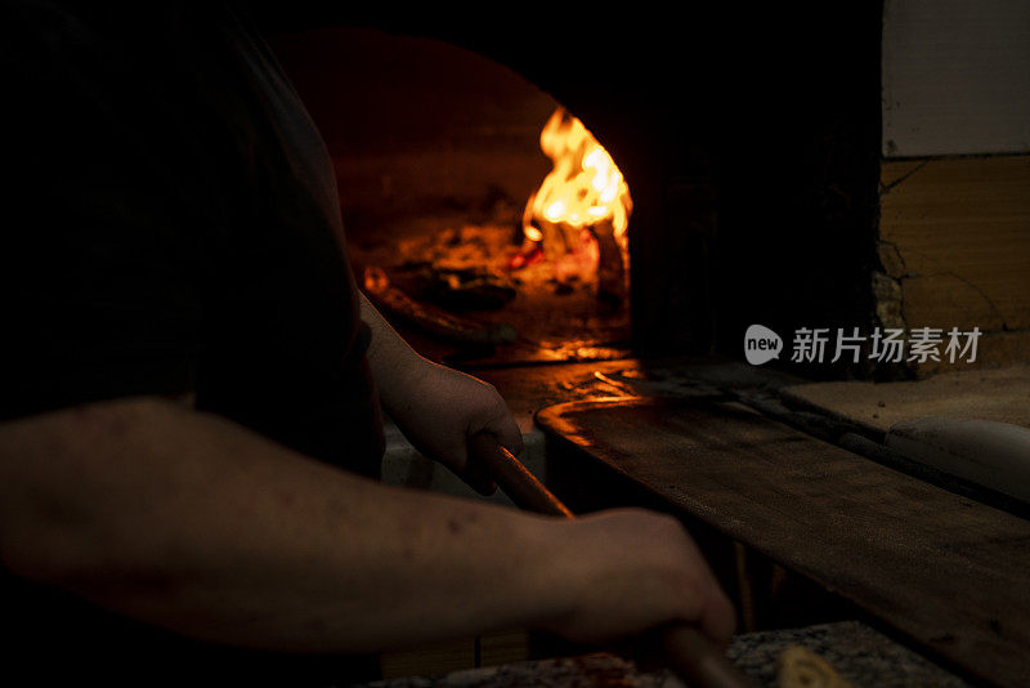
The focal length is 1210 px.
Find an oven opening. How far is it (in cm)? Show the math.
Position in the image: (470, 200)
Opposite edges: (318, 30), (612, 357)
Size in pixels = √((612 - 318)² + (357 - 30)²) = 440 px
True size ≈ 75.0 cm
Depth = focal length · true size / size in pixels = 1210 · 75.0 / 440 = 206.2 cm
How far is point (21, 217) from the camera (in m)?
0.587
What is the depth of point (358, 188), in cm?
210.3
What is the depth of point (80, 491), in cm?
58.8
